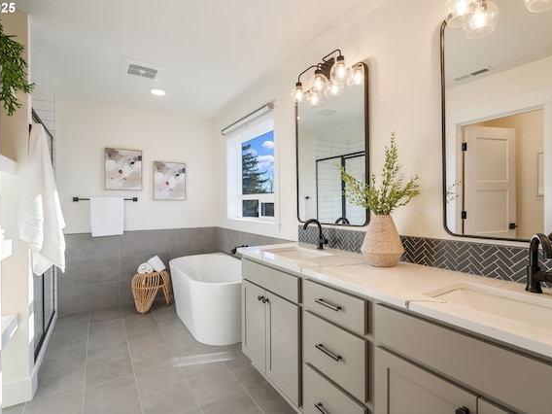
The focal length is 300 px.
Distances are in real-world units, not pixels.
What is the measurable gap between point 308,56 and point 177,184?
247 centimetres

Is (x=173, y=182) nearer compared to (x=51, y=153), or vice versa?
(x=51, y=153)

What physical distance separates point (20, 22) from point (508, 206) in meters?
2.99

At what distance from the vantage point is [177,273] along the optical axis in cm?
323

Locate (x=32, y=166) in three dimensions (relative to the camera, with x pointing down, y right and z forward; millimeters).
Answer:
(-266, -1603, 1984)

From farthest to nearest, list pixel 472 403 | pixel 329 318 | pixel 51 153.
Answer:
pixel 51 153 → pixel 329 318 → pixel 472 403

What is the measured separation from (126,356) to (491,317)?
2.67 meters

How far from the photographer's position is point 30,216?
191 cm

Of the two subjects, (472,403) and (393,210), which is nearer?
(472,403)

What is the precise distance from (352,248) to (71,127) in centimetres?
339

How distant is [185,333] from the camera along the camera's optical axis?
2.92 metres

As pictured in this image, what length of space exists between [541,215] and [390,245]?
2.02ft

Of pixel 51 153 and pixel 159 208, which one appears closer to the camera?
pixel 51 153

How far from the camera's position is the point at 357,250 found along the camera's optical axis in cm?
200

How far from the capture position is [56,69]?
8.90 ft

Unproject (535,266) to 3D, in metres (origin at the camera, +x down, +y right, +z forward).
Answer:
(0.22, 0.96, 1.07)

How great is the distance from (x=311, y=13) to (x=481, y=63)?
1.09 metres

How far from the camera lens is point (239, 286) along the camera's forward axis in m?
2.70

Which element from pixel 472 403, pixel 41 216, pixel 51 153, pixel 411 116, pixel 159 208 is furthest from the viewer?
pixel 159 208

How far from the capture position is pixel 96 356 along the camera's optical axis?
2.51 meters

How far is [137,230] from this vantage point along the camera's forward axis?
3.80 m

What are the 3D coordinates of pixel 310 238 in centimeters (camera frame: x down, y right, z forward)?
(26, 28, 241)

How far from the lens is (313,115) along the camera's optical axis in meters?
2.37
